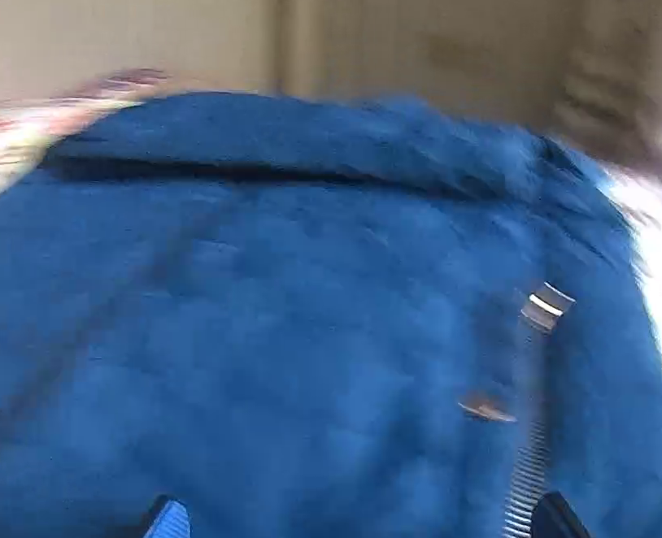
Q1. So which is further, the jacket at [622, 418] or the spot at pixel [501, 50]?
A1. The spot at pixel [501, 50] is deeper.

Q2. What distance separates the spot at pixel [613, 404] from the camera?
A2. The depth is 16 centimeters.

Q3. Range to the spot at pixel [357, 29]?
A3. Looks like 120 centimeters.

Q4. Give the depth of the spot at pixel [563, 313] relative to the camera.
A4. Looks like 22 centimeters.

Q5. What's the distance to the spot at pixel [119, 511] from the camera position?
A5. Maybe 12 centimeters.

Q6. Depth order question: does the spot at pixel [2, 483] come after the spot at pixel [197, 70] going away from the camera? (Y/N)
A6. N

Q7. Taking depth into account, what's the distance between the jacket at [622, 418] and the spot at pixel [119, 511]?
A7. Roughly 17 centimeters in a straight line.

